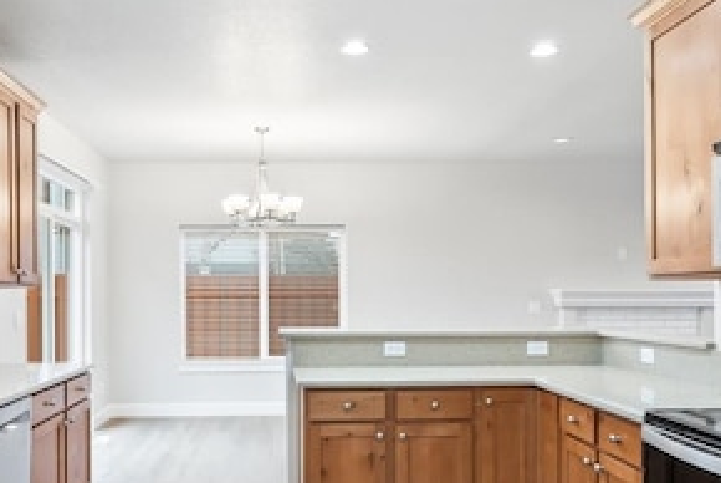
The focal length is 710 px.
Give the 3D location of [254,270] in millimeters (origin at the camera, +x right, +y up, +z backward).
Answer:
(-1175, -332, -7727)

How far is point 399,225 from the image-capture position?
7826 millimetres

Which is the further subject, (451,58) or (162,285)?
(162,285)

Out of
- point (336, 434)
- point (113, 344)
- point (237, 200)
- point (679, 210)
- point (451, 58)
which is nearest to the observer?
point (679, 210)

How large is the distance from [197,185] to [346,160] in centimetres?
162

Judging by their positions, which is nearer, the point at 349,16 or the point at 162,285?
the point at 349,16

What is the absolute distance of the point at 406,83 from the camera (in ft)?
16.3

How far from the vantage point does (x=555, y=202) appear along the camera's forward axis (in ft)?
26.4

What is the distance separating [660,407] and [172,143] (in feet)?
17.1

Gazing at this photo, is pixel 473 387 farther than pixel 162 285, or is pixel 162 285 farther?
pixel 162 285

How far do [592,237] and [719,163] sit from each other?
581cm

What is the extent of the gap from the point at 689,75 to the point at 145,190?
19.4ft

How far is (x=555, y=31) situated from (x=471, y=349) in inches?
71.6

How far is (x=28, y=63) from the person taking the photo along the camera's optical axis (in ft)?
14.2

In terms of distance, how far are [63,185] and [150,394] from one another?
245 centimetres

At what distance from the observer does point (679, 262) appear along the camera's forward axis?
9.03ft

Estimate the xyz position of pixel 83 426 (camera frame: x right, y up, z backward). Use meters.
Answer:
(-1.66, -1.11, -4.09)

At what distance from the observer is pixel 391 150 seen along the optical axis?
284 inches

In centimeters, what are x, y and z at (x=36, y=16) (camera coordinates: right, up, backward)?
(-165, 113, -361)

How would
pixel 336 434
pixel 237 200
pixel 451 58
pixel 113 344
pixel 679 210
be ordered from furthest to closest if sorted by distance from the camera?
1. pixel 113 344
2. pixel 237 200
3. pixel 451 58
4. pixel 336 434
5. pixel 679 210

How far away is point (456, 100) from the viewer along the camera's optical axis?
5.44 metres

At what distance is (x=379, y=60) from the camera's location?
176 inches

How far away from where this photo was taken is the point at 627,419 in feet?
8.36
